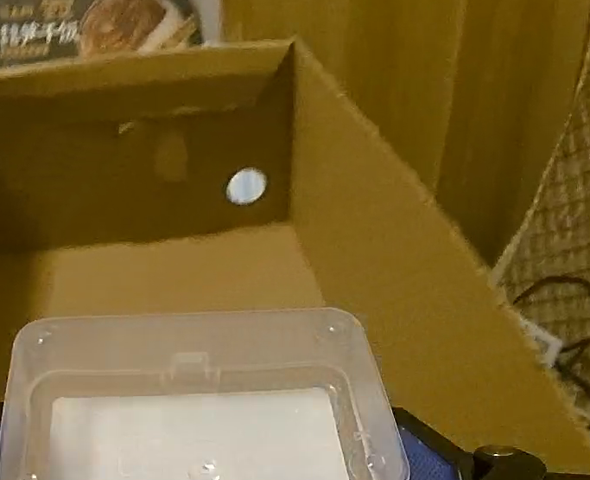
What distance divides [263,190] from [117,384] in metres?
0.311

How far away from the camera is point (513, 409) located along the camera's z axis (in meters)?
0.179

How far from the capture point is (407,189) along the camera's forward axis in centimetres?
24.5

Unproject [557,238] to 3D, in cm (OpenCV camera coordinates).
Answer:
(34.1, -0.4, 78.9)

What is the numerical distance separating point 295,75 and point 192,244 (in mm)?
128

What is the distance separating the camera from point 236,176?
41.0cm

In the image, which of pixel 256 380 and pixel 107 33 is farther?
pixel 107 33

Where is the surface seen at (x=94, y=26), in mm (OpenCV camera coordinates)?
(-175, -193, 539)

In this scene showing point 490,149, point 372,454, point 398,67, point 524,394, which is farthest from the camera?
point 490,149

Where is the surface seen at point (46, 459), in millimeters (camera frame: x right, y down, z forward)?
(-42, 38, 100)

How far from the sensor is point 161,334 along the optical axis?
0.131 m

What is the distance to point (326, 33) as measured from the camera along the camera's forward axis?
0.741m

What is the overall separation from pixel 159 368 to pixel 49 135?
0.274 m

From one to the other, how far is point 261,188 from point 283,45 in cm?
9.9

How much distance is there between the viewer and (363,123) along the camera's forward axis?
11.13 inches

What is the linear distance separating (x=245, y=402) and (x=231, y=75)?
278 millimetres

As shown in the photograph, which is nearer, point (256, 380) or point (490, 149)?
point (256, 380)

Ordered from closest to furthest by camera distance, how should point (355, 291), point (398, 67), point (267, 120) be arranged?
point (355, 291) < point (267, 120) < point (398, 67)

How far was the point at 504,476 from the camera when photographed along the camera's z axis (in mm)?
88

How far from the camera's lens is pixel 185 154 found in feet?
1.270

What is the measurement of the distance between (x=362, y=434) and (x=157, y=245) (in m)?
0.318

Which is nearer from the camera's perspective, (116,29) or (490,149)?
(116,29)

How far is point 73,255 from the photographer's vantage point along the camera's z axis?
400 millimetres
